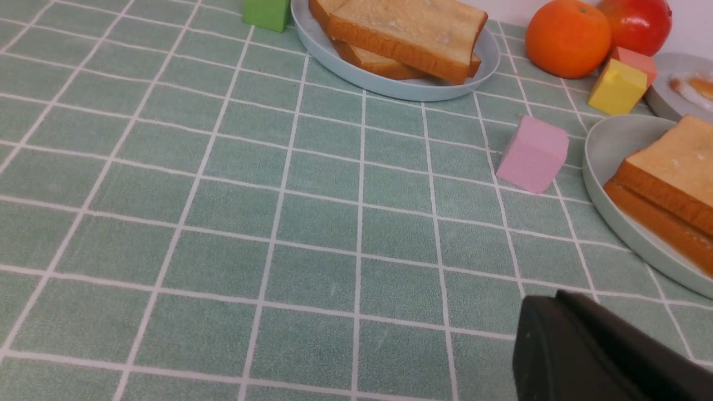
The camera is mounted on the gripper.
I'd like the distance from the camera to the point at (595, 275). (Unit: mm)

Estimated at 311mm.

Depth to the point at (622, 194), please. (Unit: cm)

34.8cm.

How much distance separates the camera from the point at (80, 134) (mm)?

I'd say 295mm.

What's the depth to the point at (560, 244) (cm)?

32.3cm, roughly.

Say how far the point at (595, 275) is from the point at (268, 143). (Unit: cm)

Approximately 22.1cm.

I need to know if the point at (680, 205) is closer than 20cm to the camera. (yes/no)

No.

